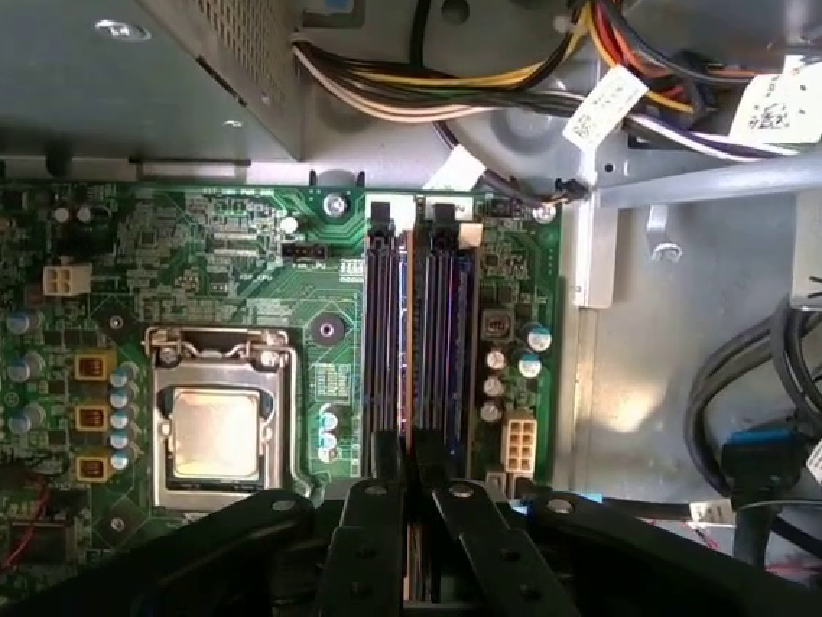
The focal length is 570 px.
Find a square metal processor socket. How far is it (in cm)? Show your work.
Location: (214, 421)
Endpoints: (215, 478), (217, 389)
Size in the image = √((217 − 215)² + (478 − 389)²) = 89 px
True size ≈ 3.3 cm
Depth = focal length × true size / size in the image = 570 × 3.3 / 89 = 21.1 cm
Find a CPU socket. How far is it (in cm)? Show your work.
Location: (224, 382)
Endpoints: (153, 420), (286, 420)
Size in the image = 286 − 153 = 133 px
True size ≈ 4.7 cm
Depth = focal length × true size / size in the image = 570 × 4.7 / 133 = 20.1 cm
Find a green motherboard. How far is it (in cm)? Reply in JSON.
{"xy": [132, 356], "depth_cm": 20.2}
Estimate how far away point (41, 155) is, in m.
0.20
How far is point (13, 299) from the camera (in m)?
0.20
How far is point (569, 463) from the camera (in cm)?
22.0
